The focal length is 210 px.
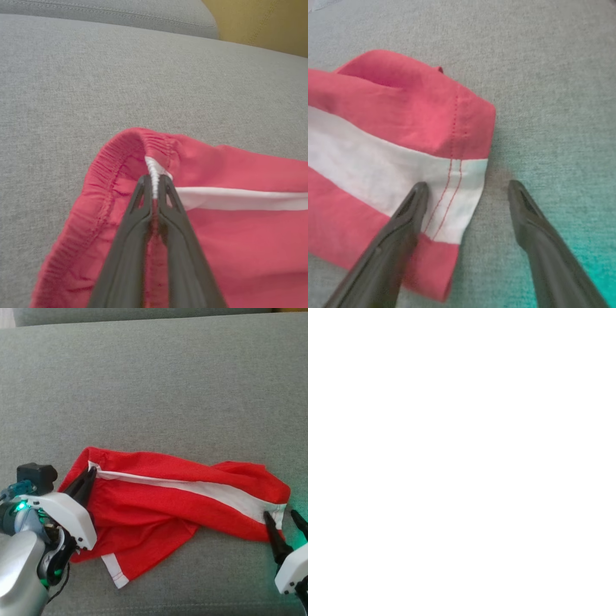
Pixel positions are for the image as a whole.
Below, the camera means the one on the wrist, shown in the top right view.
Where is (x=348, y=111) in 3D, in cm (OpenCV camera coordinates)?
(-5.6, -2.1, 10.7)

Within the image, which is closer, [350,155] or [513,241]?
[513,241]

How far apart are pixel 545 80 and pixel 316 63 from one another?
0.196 metres

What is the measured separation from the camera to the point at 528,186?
93 millimetres

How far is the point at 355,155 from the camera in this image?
0.107 metres

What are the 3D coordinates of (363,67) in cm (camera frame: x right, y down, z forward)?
(-5.2, -4.6, 11.6)

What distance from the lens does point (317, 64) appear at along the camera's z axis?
0.192 metres

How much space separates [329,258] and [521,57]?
14.9 cm

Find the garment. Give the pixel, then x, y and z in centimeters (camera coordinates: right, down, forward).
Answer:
[331,141], at (-6.8, -0.7, 11.1)

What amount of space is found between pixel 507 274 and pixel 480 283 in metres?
0.011

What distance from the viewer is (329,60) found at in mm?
190

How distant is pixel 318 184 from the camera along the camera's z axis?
0.340 feet

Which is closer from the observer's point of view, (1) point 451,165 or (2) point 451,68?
(1) point 451,165

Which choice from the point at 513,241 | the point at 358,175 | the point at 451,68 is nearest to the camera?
the point at 513,241

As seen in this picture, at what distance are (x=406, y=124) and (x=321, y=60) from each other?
14.9 cm

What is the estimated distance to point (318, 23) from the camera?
262 mm

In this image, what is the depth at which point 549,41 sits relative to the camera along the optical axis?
0.133 metres

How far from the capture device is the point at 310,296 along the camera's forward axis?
3.80 inches
